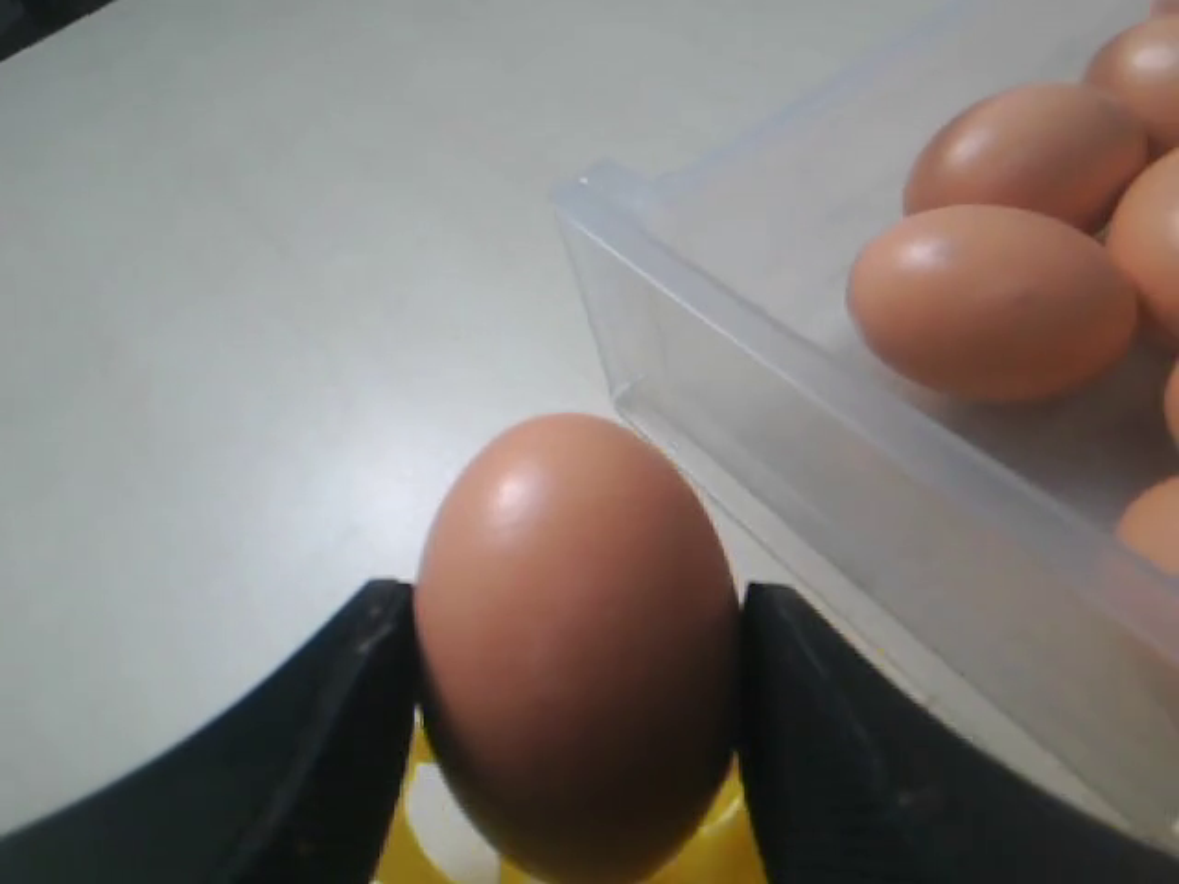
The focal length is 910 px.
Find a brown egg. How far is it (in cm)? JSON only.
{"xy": [575, 603], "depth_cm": 9.8}
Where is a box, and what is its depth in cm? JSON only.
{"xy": [931, 514], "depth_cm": 15.0}
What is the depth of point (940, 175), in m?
0.22
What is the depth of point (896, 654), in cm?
19.0
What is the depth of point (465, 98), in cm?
39.0
